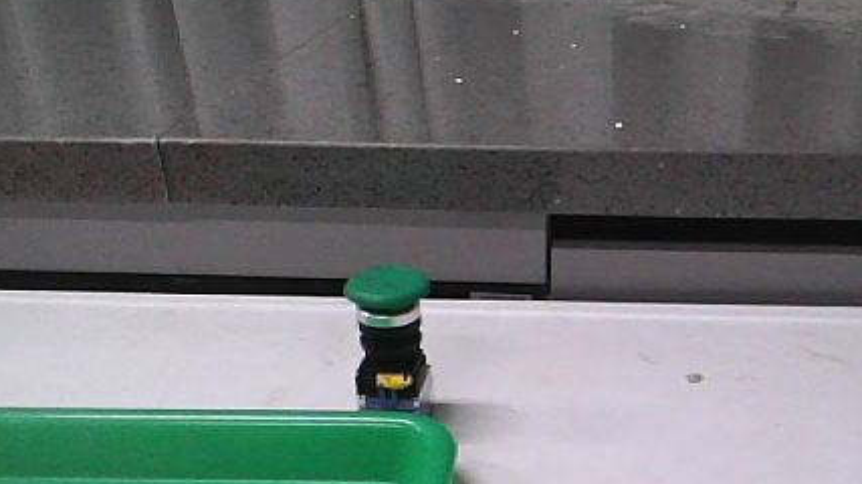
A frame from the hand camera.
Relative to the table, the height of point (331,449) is 1.7 cm.
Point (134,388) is 0.0 cm above the table.
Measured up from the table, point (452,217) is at 5.1 cm.
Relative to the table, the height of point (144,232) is 3.4 cm.
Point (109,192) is 6.1 cm above the table.
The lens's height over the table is 26.2 cm.
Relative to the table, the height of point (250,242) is 3.1 cm.
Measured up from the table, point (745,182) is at 7.7 cm.
